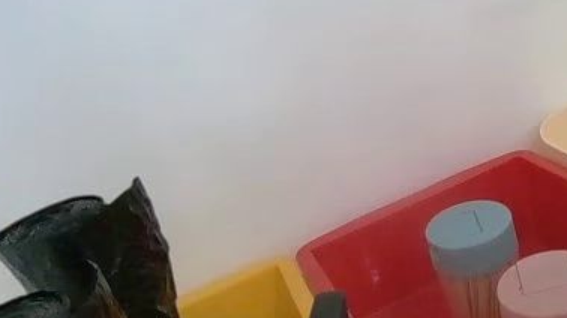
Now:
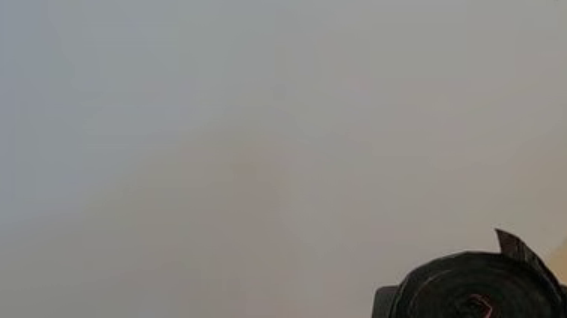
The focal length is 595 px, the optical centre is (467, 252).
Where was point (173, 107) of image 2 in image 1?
out of view
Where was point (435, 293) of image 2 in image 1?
moved
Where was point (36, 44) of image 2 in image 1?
out of view
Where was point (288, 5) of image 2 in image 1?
out of view
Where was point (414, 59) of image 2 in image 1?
out of view
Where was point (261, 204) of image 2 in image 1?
out of view
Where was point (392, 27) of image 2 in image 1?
out of view
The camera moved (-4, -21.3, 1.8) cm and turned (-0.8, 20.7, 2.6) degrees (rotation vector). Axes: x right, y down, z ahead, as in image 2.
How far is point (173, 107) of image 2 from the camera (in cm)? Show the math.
In image 1: out of view, so can't triangulate
Depth by eye ≈ 25.8 cm
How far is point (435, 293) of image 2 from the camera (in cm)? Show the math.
In image 1: it moved, so can't triangulate
Depth by eye ≈ 14.9 cm
